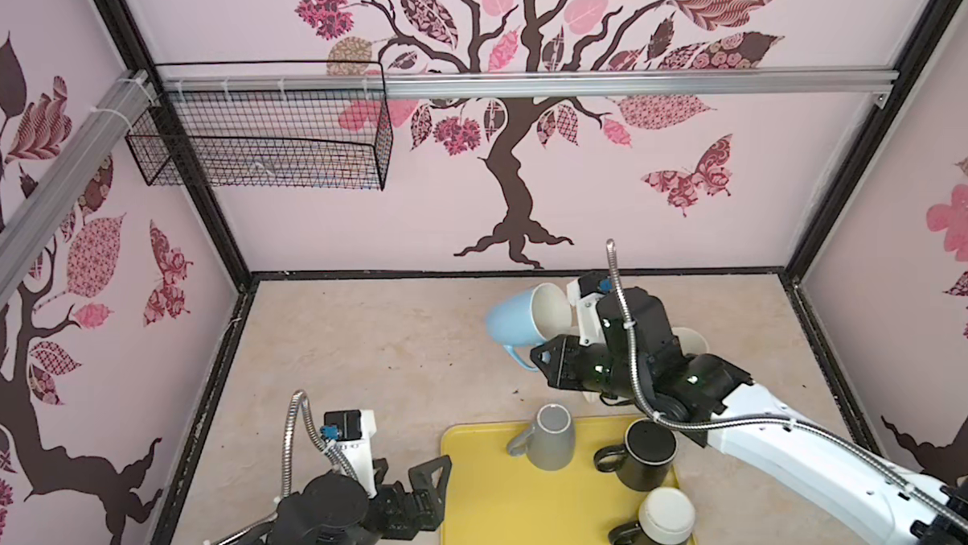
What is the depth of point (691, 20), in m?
0.893
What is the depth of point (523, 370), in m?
1.082
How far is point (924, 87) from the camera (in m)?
0.924
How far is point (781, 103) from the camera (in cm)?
101.4
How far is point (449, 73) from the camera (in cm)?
94.6
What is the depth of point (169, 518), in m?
0.948
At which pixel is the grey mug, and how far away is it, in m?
(547, 443), 0.925 m
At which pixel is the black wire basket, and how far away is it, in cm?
(248, 117), 96.1 cm
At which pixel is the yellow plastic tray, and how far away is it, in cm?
(507, 518), 91.3 cm
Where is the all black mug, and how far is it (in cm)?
(644, 460), 85.7 cm
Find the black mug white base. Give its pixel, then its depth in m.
(666, 522), 0.792 m
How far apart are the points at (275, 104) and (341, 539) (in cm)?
74.2
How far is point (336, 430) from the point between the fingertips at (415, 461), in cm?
14.1
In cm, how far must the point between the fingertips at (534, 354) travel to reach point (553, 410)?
14.7
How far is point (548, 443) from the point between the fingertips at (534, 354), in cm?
19.9
